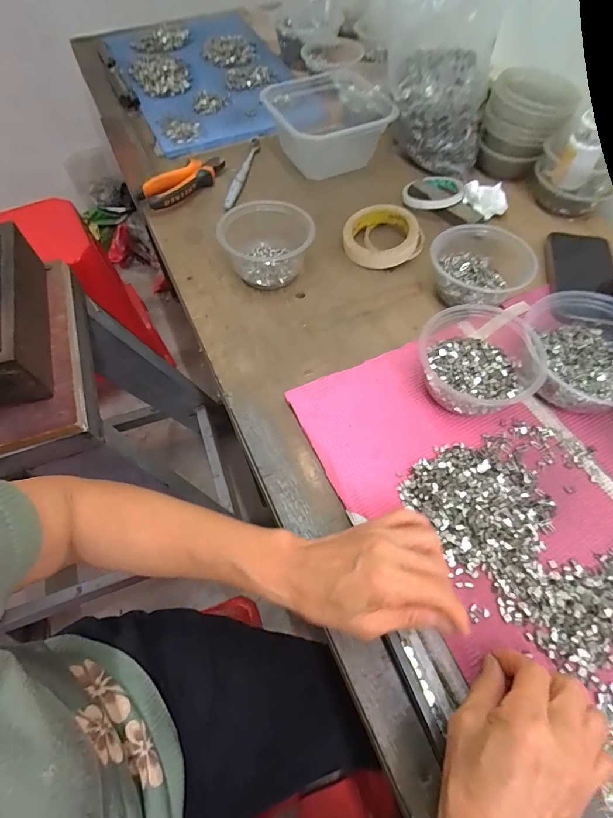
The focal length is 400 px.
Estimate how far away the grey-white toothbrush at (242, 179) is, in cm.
62.8
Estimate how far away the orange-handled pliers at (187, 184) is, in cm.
60.9
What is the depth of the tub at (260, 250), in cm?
51.3
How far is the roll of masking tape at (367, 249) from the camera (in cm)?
54.6
